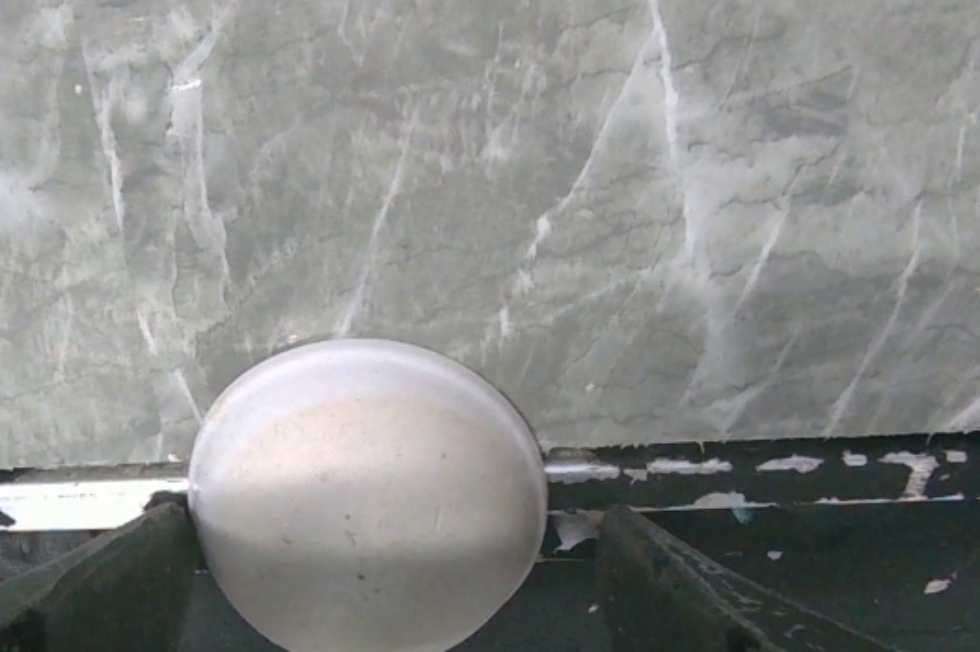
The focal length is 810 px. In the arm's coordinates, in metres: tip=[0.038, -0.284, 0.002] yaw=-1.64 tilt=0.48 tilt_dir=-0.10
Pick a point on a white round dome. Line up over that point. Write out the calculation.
White round dome: pixel (367, 466)
Going straight down, the gripper lands at: (389, 518)
Offset right in the picture ≈ -0.002 m
Offset up in the picture ≈ 0.018 m
Picture right, in the arm's axes = (cos(yaw), sin(yaw)) = (cos(-1.64), sin(-1.64)) = (-0.069, -0.998)
Picture up, in the arm's axes = (-sin(yaw), cos(yaw)) = (0.998, -0.069)
Move = offset right * picture right + offset up * picture up = -0.002 * (-0.069, -0.998) + 0.018 * (0.998, -0.069) = (0.018, 0.001) m
New position = tip + move = (0.038, -0.284) + (0.018, 0.001) = (0.056, -0.283) m
Distance to move = sqrt(0.018^2 + 0.001^2) = 0.018 m
Lined up before the move (within 0.02 m)? 0.018 < 0.02, so yes
